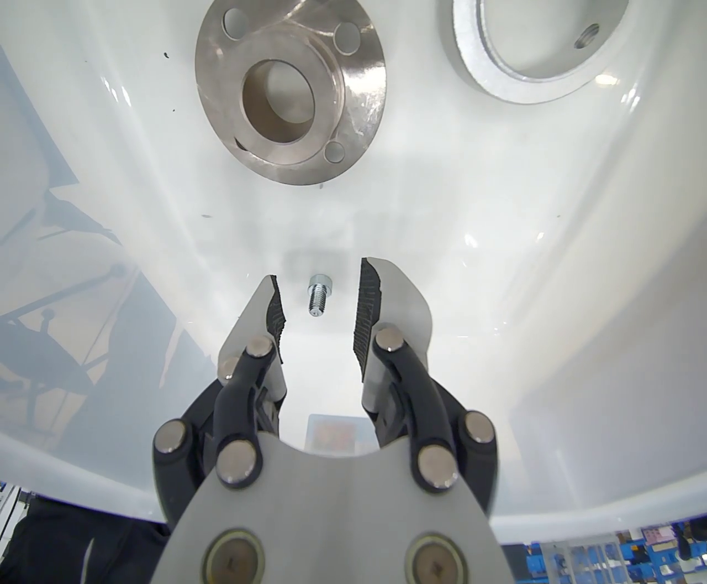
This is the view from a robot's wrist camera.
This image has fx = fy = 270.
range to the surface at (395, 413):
2.8 in
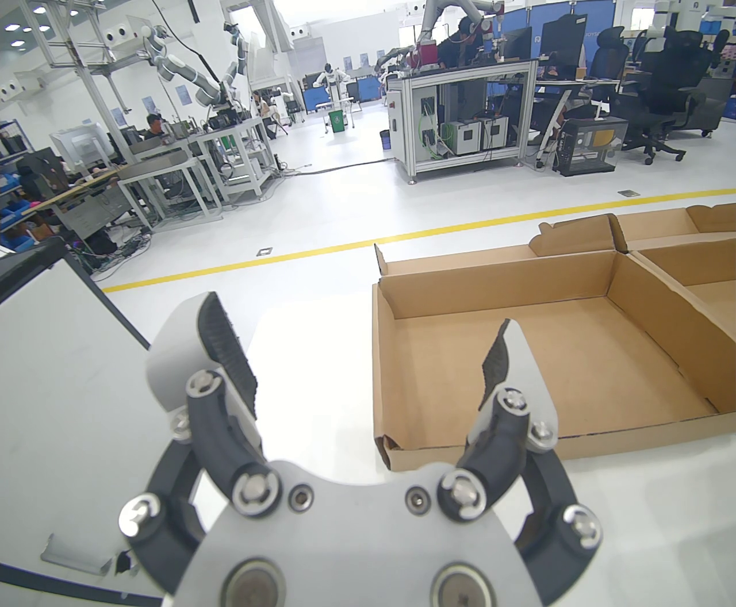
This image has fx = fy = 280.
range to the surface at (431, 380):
12.2 in
